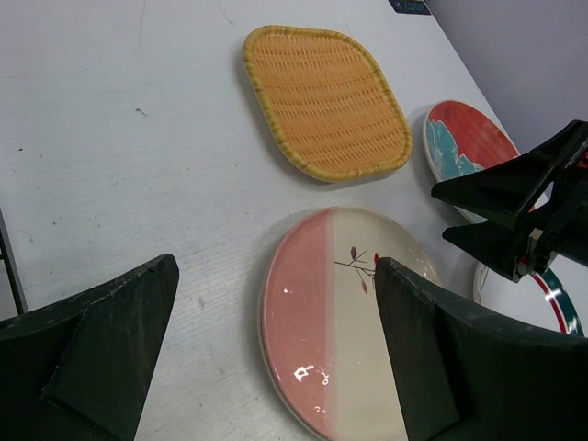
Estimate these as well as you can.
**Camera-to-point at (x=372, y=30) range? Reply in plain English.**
I'd say 548 millimeters.

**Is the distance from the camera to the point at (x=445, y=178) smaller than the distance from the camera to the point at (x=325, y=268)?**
No

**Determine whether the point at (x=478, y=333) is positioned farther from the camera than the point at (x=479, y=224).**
No

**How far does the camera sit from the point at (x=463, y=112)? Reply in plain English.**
Around 536 millimeters.

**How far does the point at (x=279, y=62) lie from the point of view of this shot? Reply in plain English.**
Around 405 millimeters.

